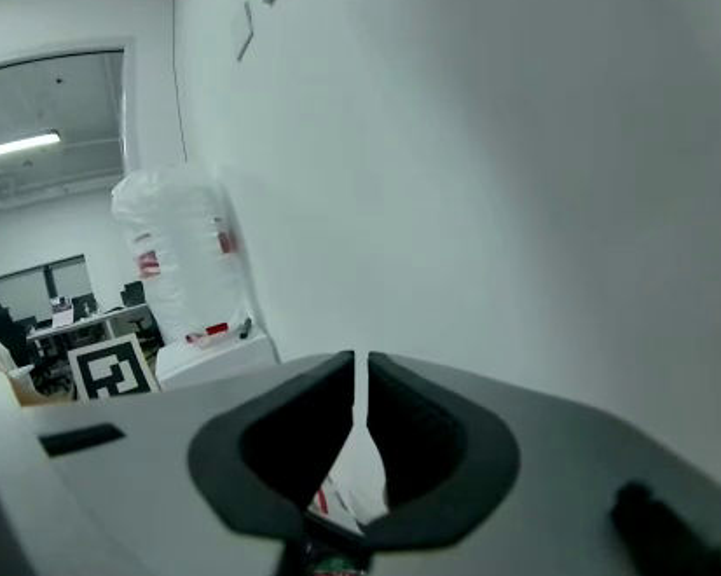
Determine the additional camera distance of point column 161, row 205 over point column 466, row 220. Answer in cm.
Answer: 30.3
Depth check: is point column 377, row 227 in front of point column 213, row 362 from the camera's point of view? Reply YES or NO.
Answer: YES
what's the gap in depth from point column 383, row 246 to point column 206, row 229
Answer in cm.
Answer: 32.4
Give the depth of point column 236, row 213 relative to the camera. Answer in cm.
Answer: 56.3
